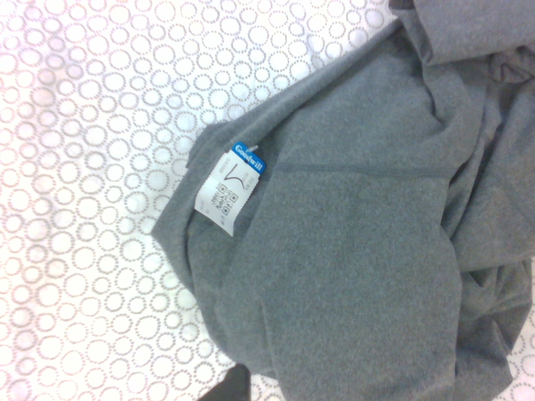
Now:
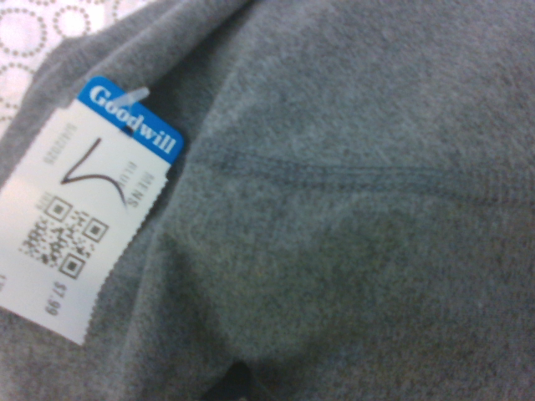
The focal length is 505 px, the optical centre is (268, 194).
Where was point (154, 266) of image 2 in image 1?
[256, 229]
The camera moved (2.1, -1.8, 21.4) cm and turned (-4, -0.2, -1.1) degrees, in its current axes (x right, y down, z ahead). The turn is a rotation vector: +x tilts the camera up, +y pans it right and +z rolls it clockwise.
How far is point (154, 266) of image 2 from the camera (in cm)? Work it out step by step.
Same point in image 1: (256, 229)
Lens distortion: small
Corrected for the turn = (256, 229) rotated by (4, 0.2, 1.1) degrees = (257, 193)
Parallax in x = 257 - 154 = 103 px
Pixels from centre = 257 - 268 = -11 px
Depth = (focal length · move right - pixels from centre · move ahead) / parallax = (505 · 2.1 - (-11) · 21.4) / 103 = (1060.5 - (-235.4)) / 103 = 1295.9 / 103 = 12.6 cm
